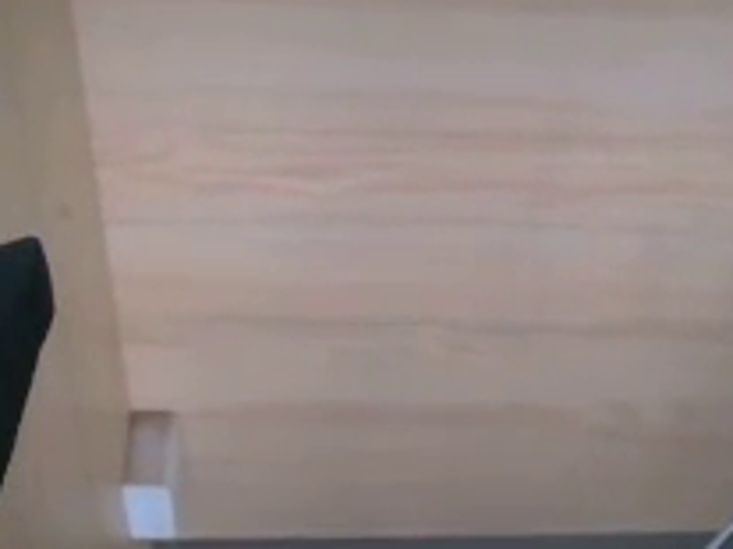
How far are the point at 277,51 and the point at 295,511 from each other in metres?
0.52

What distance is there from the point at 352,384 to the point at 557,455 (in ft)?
0.73

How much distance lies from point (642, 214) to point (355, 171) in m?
0.22

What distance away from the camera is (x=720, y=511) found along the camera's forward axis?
1.17 metres

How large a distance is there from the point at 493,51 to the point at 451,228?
0.516 ft

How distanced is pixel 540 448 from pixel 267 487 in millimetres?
257

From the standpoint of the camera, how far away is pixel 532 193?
860 millimetres

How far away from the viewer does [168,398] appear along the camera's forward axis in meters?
0.99

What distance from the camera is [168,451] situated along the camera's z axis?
983mm

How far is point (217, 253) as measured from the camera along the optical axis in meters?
0.88

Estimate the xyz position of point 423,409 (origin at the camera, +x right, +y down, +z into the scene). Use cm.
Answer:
(4.7, 12.2, 102.4)

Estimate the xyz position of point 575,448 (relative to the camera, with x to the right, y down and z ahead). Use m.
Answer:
(0.192, 0.165, 1.081)

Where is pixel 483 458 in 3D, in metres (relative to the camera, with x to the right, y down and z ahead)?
(0.106, 0.175, 1.080)

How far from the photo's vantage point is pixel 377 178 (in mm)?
841

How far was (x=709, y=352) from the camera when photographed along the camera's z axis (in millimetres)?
1000

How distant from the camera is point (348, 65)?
2.530 feet

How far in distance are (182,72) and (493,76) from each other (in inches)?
8.08

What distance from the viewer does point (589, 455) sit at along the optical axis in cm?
108.7
